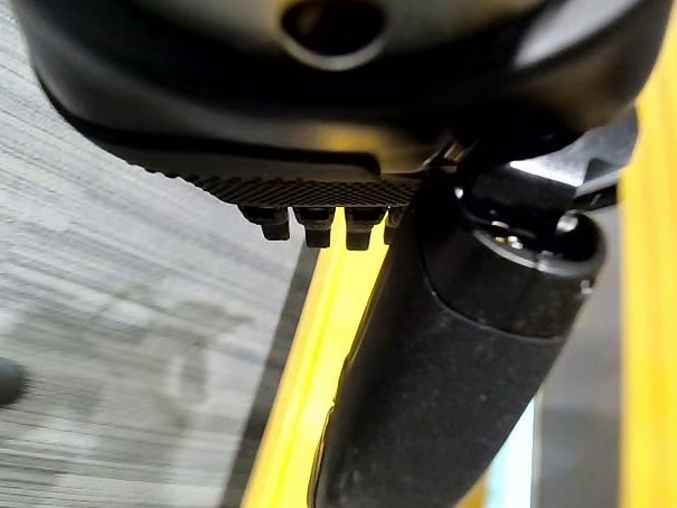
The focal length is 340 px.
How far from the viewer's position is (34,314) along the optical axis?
1.480 feet

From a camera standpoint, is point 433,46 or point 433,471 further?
point 433,471

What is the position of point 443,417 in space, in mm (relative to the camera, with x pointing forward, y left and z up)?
(65, -21, -33)

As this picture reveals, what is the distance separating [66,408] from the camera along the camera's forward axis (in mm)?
450

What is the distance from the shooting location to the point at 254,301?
61.9 cm

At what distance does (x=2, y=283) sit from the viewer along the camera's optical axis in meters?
0.44

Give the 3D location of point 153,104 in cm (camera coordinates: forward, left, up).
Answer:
(5.0, 2.6, 2.1)

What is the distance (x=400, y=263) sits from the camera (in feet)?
0.21

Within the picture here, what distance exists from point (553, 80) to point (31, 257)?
23.86 inches

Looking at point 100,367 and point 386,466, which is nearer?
point 386,466

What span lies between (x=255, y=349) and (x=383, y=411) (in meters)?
0.58

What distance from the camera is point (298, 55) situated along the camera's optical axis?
1.72 inches

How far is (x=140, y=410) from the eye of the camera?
1.618 feet

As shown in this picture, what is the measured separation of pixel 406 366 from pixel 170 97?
2.27 inches

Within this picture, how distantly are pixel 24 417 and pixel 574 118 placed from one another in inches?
24.35

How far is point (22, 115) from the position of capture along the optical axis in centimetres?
48.7

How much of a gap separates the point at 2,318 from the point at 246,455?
39.9cm

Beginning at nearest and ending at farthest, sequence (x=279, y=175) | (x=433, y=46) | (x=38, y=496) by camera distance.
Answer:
1. (x=433, y=46)
2. (x=279, y=175)
3. (x=38, y=496)

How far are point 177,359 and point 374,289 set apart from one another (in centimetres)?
55.1

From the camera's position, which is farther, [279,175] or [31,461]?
[31,461]

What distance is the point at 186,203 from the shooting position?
582 mm

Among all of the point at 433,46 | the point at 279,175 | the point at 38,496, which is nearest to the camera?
the point at 433,46

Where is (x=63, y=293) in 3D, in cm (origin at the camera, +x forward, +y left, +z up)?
(47.2, 37.9, -5.5)
